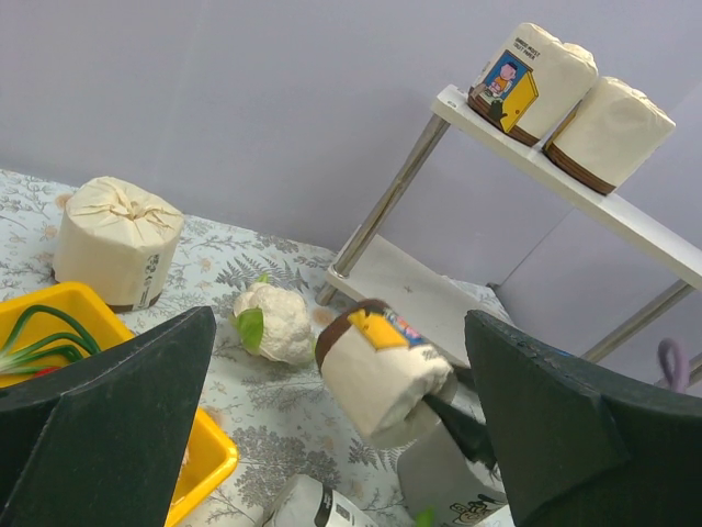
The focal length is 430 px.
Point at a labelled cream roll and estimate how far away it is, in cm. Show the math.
Position in the image: (538, 76)
Edges: (495, 54), (570, 110)
Size in pixels = sqrt((570 - 495)^2 + (110 - 54)^2) = 94 px
Actual size: about 11.6 cm
Depth = focal length * actual size / size in pixels = 430 * 11.6 / 94 = 53.1 cm
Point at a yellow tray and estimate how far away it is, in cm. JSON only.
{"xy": [213, 461], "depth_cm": 38.0}
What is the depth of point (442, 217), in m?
0.873
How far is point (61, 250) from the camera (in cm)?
44.8
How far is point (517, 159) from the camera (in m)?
0.492
